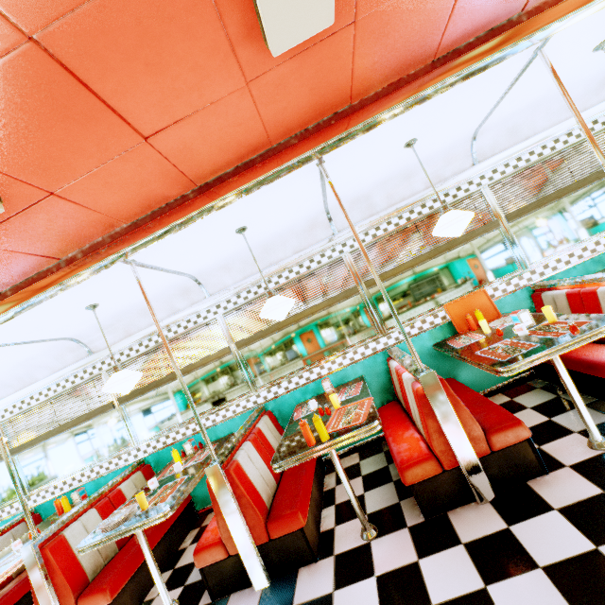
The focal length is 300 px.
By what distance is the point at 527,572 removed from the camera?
177 cm

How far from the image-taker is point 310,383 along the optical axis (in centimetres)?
420

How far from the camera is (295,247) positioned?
416 centimetres

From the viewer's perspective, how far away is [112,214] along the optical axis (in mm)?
2277

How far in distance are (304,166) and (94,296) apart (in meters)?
2.63

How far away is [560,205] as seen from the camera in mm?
3918

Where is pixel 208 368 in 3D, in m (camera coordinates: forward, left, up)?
(4.43, 1.38, -0.96)

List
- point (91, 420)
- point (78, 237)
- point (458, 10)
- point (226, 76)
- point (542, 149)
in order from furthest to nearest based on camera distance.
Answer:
1. point (91, 420)
2. point (542, 149)
3. point (78, 237)
4. point (458, 10)
5. point (226, 76)

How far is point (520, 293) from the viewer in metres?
3.92

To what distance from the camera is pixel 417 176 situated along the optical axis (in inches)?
155

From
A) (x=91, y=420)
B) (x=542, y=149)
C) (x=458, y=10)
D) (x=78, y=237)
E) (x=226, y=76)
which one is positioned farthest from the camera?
(x=91, y=420)

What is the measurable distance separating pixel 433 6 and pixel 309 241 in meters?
2.63

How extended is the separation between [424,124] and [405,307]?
85.3 inches

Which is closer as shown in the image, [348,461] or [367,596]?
[367,596]

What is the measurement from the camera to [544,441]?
2.73 meters

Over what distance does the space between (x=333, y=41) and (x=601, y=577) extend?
3.23 m

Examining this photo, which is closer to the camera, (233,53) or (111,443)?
(233,53)

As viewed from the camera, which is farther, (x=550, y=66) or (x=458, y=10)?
(x=550, y=66)

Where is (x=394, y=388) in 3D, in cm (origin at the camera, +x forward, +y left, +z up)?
(393, -120, -111)

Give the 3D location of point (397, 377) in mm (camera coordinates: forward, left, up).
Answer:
(3387, -1064, -841)

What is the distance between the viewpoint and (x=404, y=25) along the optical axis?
1.81m

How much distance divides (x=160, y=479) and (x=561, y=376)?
4290 millimetres

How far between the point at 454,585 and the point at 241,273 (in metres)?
3.67
